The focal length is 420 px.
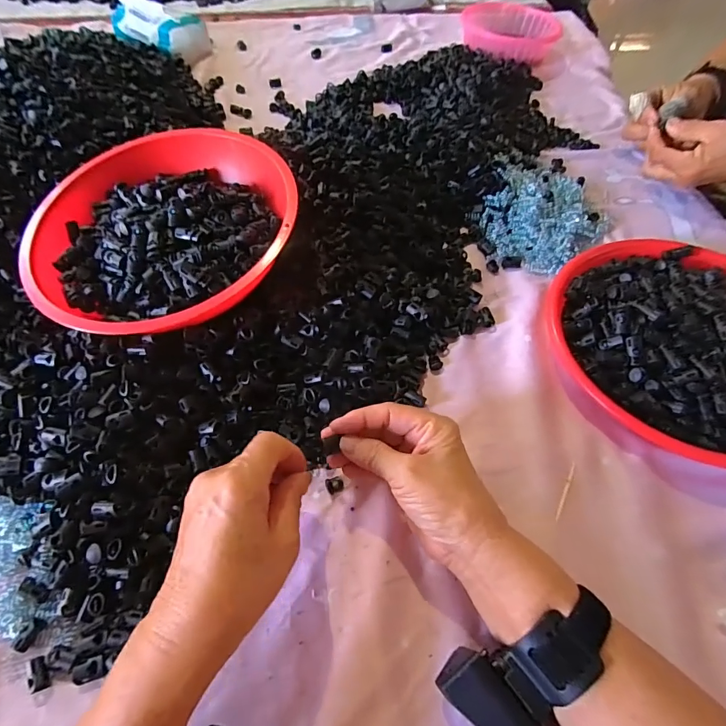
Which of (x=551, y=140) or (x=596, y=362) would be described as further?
(x=551, y=140)

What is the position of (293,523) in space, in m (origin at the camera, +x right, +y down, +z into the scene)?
(-0.045, 0.102, 0.263)

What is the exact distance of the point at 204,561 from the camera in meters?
0.224

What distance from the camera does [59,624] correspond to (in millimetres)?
285

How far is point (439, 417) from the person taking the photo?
30.0cm

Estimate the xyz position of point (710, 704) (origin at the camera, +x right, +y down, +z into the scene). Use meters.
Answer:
(0.188, 0.185, 0.230)

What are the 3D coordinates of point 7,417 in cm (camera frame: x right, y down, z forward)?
(-28.9, 4.5, 33.3)

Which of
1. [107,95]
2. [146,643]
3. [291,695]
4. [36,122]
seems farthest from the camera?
[107,95]

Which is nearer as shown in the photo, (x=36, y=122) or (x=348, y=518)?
(x=348, y=518)

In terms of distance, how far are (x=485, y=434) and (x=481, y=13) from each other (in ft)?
2.708

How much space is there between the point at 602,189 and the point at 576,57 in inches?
15.51

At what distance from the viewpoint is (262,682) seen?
0.275 m

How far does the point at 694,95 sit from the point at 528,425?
0.516 m

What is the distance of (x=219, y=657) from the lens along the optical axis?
209 mm

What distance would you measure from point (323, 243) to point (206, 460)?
0.781ft

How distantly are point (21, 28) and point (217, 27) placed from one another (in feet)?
1.237

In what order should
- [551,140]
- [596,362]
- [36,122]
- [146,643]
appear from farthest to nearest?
[551,140], [36,122], [596,362], [146,643]

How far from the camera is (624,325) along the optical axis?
0.396m

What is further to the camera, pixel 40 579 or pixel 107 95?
pixel 107 95

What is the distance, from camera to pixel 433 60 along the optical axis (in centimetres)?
68.8

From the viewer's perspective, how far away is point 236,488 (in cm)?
23.4

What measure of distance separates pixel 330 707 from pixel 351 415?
187 millimetres

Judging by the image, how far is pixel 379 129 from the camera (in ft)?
1.774
